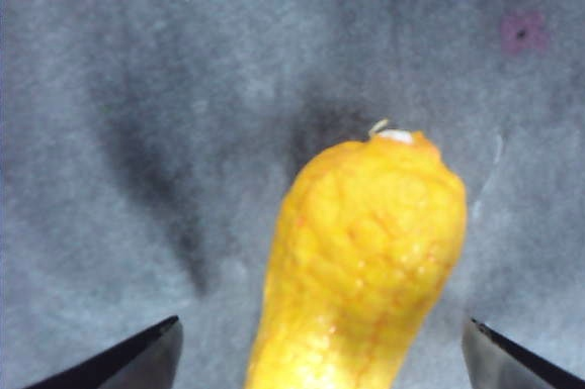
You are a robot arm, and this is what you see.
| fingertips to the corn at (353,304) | 3.0 cm |
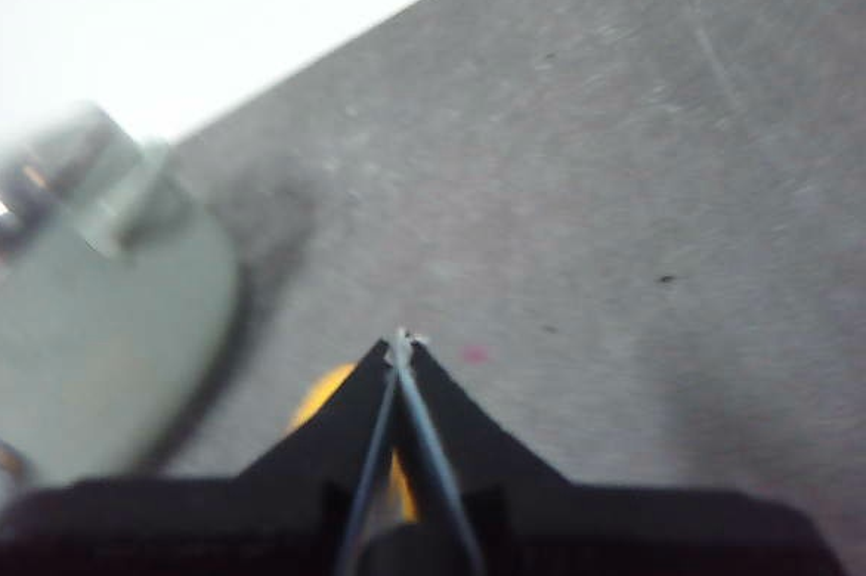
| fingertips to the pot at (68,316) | 25.0 cm |
